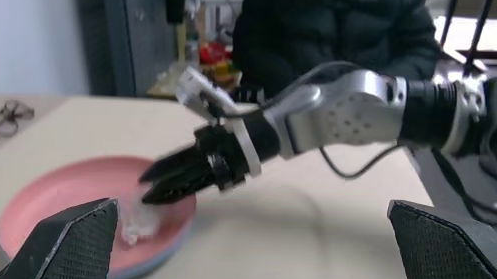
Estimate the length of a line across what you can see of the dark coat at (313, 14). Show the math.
Real size ~ 47.3 cm
Endpoints: (237, 23), (423, 2)
Size in the image = sqrt((423 - 237)**2 + (23 - 2)**2) = 187 px
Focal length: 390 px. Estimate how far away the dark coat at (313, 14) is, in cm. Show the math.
Distance = focal length * real size / size in the image = 390 * 47.3 / 187 = 98.6 cm
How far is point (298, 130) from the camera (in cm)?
36.7
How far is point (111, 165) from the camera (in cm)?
46.8
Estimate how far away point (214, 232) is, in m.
0.403
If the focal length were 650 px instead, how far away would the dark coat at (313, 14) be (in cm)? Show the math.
Distance = focal length * real size / size in the image = 650 * 47.3 / 187 = 164.4 cm
